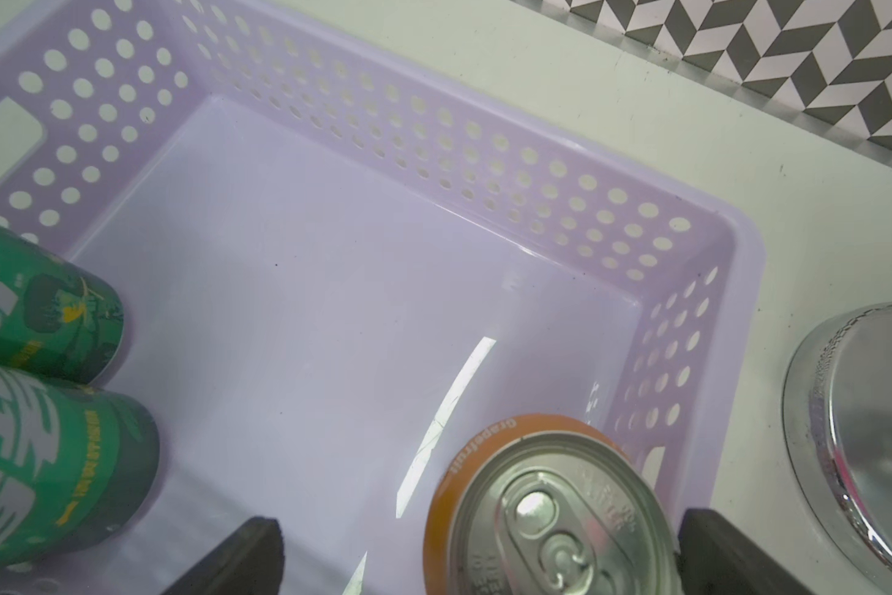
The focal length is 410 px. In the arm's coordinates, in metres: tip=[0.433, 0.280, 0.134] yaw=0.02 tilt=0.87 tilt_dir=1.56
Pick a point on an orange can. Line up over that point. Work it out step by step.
Orange can: at (560, 546)
Going straight down, the gripper lands at: (467, 527)
Gap right in the picture ≈ 0.021 m
Gap up in the picture ≈ -0.003 m
Picture right, in the arm's axes = (cos(yaw), sin(yaw)) = (cos(0.02), sin(0.02)) = (1.000, 0.020)
Picture up, in the arm's axes = (-sin(yaw), cos(yaw)) = (-0.020, 1.000)
Move = gap right · picture right + gap up · picture up = 0.021 · (1.000, 0.020) + (-0.003) · (-0.020, 1.000) = (0.021, -0.003) m
Target = tip + move = (0.433, 0.280) + (0.021, -0.003) = (0.454, 0.277) m
Distance to move = √(0.021² + (-0.003)²) = 0.021 m
Already lined up (within 0.02 m)? 0.021 ≥ 0.02, so no
